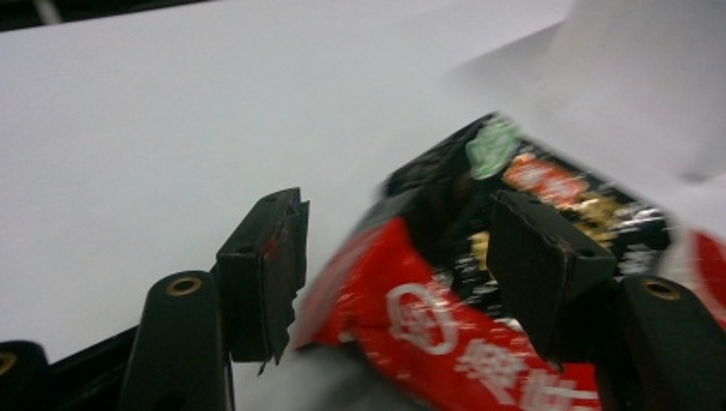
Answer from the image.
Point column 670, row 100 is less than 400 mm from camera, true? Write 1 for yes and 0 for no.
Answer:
1
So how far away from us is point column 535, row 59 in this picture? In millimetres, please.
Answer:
The camera is 312 mm from point column 535, row 59.
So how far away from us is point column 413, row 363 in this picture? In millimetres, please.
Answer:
108 mm from the camera.
